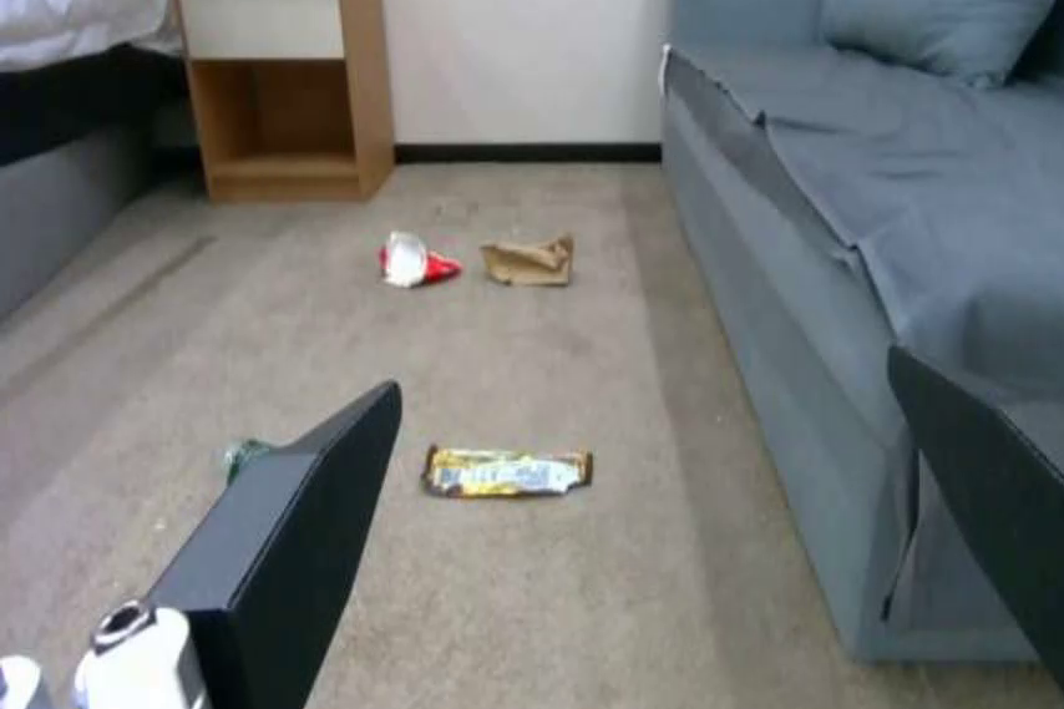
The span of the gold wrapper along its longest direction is 206 mm.
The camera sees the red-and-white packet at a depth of 1194 mm.
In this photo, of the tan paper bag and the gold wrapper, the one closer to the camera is the gold wrapper.
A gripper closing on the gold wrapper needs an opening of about 56 mm.
